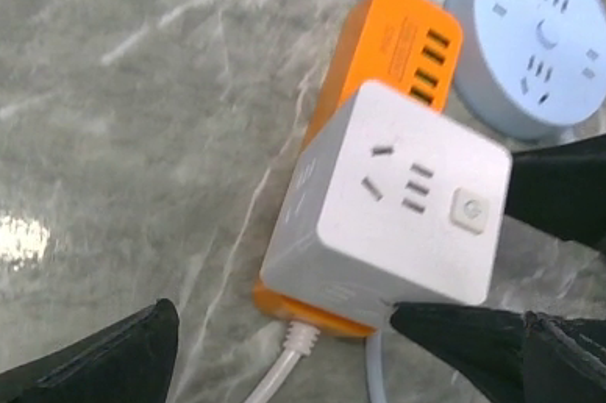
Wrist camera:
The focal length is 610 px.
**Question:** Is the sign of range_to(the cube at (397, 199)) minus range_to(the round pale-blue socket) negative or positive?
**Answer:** negative

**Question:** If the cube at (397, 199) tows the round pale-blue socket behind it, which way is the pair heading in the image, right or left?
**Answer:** left

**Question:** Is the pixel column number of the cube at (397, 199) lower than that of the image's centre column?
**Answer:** no

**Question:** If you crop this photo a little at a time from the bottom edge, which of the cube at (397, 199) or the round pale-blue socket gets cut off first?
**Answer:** the cube

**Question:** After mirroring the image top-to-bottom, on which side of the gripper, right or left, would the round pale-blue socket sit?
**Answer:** right

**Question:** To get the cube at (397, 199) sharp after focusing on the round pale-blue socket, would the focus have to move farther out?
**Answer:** no

